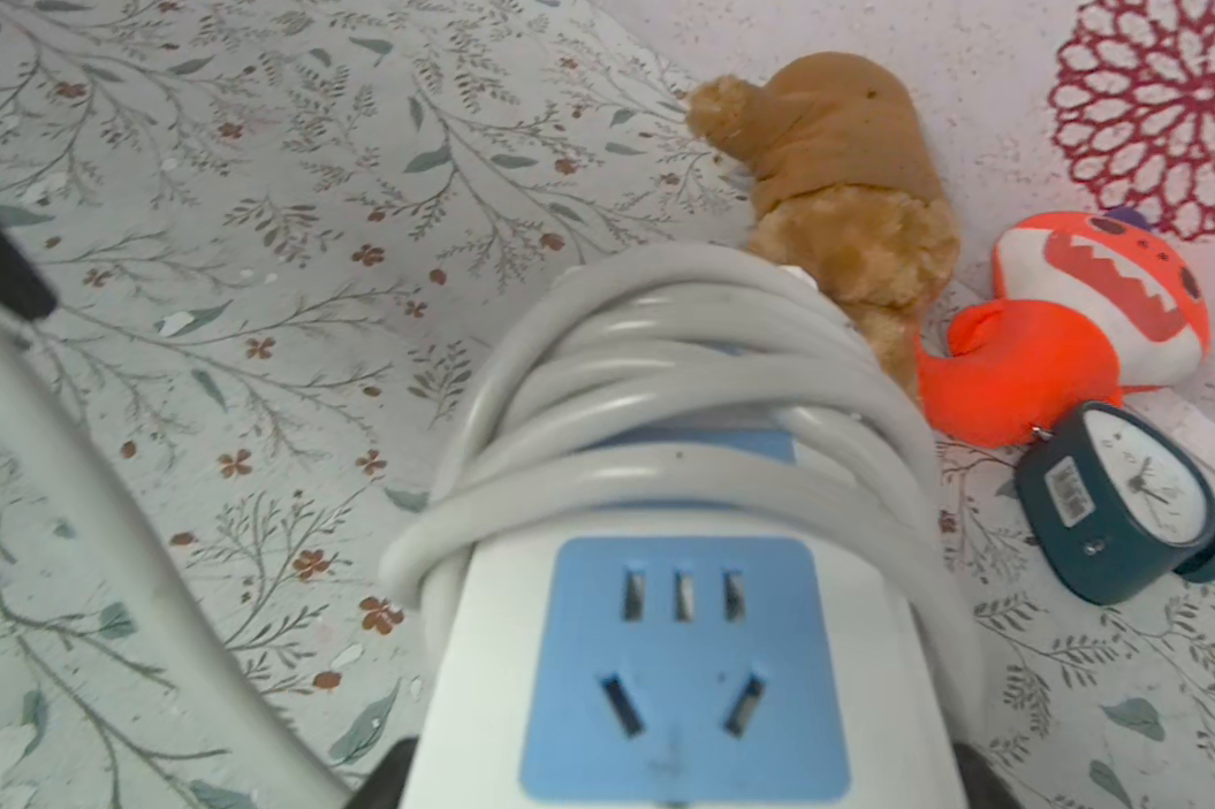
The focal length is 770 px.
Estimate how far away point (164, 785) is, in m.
0.26
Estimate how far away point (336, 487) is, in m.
0.35
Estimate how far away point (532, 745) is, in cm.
7.5
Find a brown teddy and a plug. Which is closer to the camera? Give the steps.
Brown teddy: at (827, 132), depth ≈ 44.8 cm
Plug: at (682, 694), depth ≈ 7.9 cm
Depths: 7.9 < 44.8
Closer: plug
